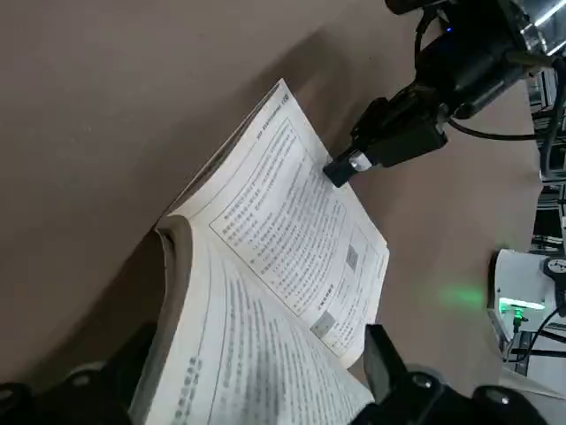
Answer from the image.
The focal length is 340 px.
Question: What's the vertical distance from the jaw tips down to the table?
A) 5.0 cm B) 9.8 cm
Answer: B) 9.8 cm

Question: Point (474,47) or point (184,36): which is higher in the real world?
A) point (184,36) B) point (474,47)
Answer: B) point (474,47)

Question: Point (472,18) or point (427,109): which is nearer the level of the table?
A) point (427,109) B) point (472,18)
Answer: A) point (427,109)

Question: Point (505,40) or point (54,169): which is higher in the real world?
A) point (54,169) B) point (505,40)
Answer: B) point (505,40)

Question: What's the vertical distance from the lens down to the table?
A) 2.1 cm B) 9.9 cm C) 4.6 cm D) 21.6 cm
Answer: D) 21.6 cm

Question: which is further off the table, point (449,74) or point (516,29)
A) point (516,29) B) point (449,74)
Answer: A) point (516,29)

